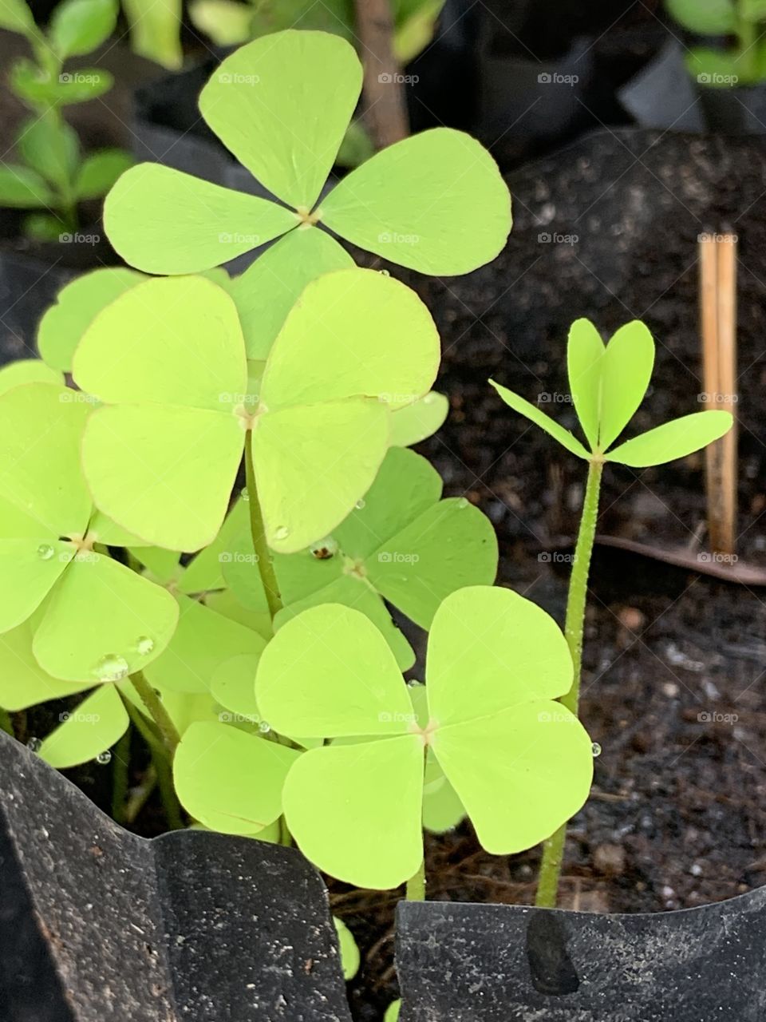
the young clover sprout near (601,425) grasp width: 3 cm
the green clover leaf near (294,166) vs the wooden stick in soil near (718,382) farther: the wooden stick in soil
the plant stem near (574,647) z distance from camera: 16 cm
